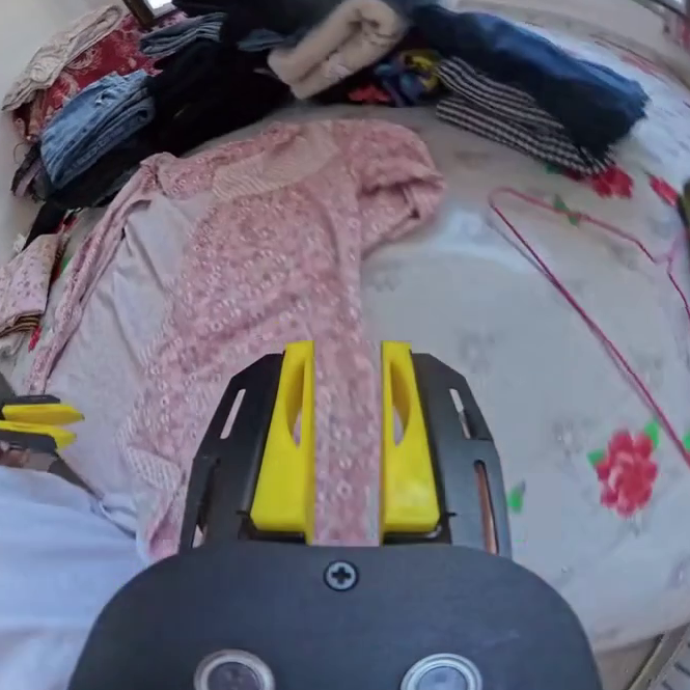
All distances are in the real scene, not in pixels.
Input: How far are the spot at (141, 235) and the spot at (381, 145) from each other? Tell me briefly.
Output: Around 397 mm, point to point.
Input: From where this photo was taken, how far away is the spot at (141, 235)? Tell me briefly.
Output: The depth is 395 mm.
Input: Now find how far the spot at (546, 233) is from the spot at (476, 352). Tell me briefly.
Output: ~162 mm
Input: How far does the spot at (381, 145) lie from the point of view of this shot? Tell me briefly.
Output: Close to 314 mm.
Input: Quick one: depth of the spot at (418, 167)? Tell me briefly.
Output: Somewhere near 267 mm.
